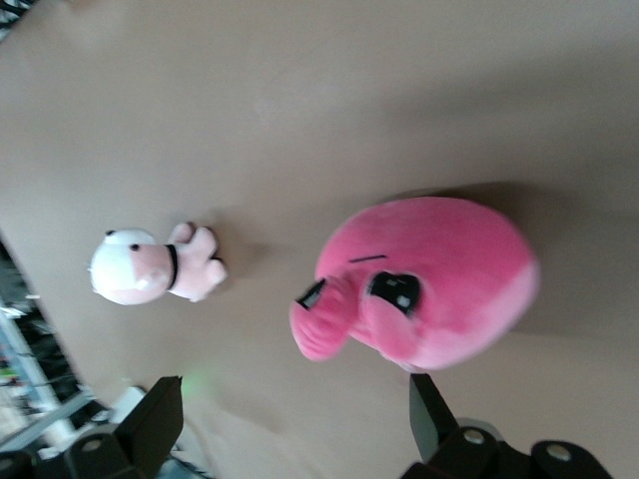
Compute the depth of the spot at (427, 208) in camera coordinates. Estimated at 32.3 cm.
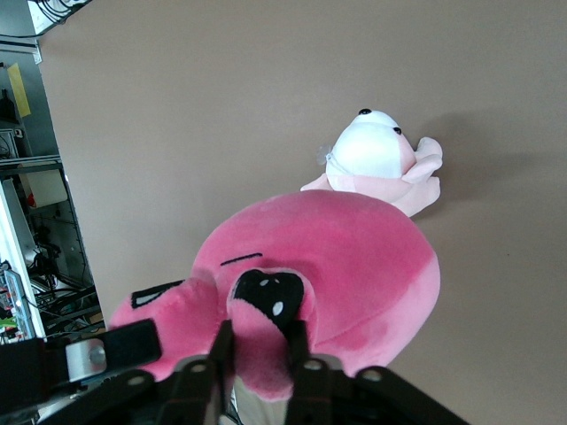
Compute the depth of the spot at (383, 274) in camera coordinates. Estimated at 17.5 cm.
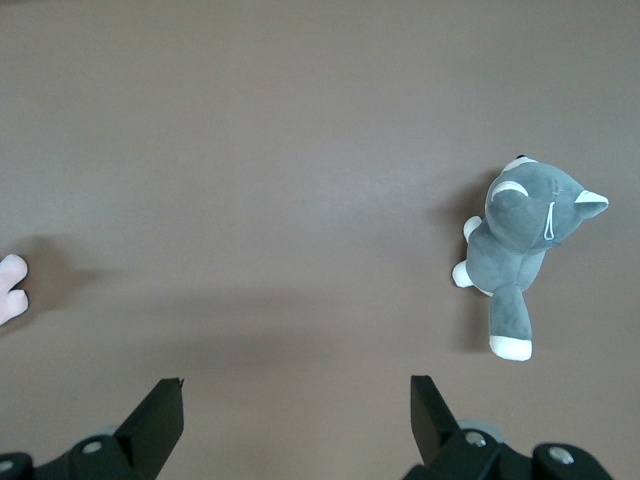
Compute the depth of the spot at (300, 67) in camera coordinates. Estimated at 60.2 cm.
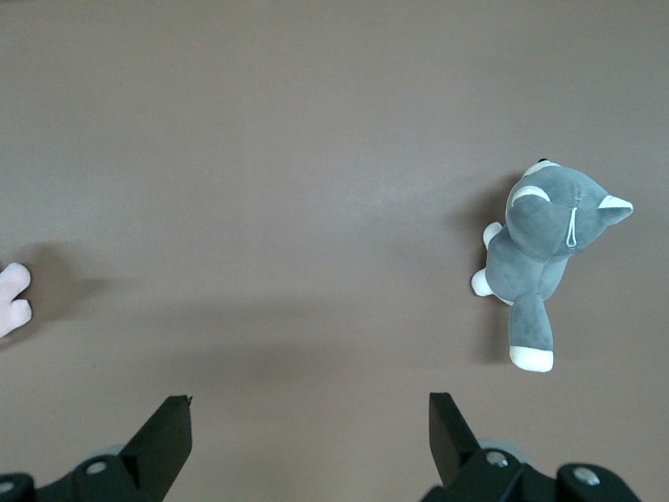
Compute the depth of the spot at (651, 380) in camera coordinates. Estimated at 62.7 cm.
